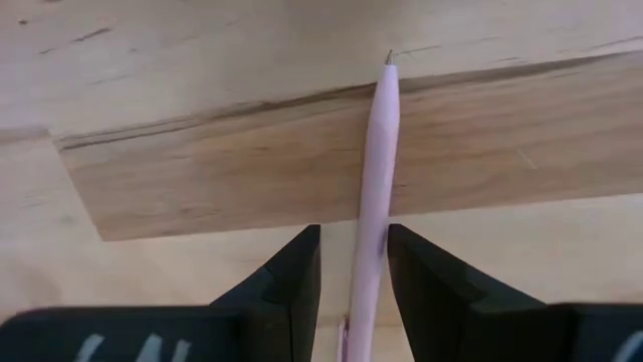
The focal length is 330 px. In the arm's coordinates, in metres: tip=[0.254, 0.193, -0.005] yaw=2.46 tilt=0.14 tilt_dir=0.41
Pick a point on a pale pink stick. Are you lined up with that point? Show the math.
Pale pink stick: pixel (374, 191)
Going straight down, the gripper lands at: (359, 232)
Offset right in the picture ≈ 0.005 m
Offset up in the picture ≈ 0.017 m
Picture right, in the arm's axes = (cos(yaw), sin(yaw)) = (cos(2.46), sin(2.46)) = (-0.777, 0.630)
Picture up, in the arm's axes = (-sin(yaw), cos(yaw)) = (-0.630, -0.777)
Move = offset right × picture right + offset up × picture up = 0.005 × (-0.777, 0.630) + 0.017 × (-0.630, -0.777) = (-0.015, -0.010) m
Goal = tip + move = (0.254, 0.193) + (-0.015, -0.010) = (0.239, 0.183) m
Length of the move = √((-0.015)² + (-0.010)²) = 0.018 m
Lined up (within 0.02 m)? 0.018 < 0.02, so yes
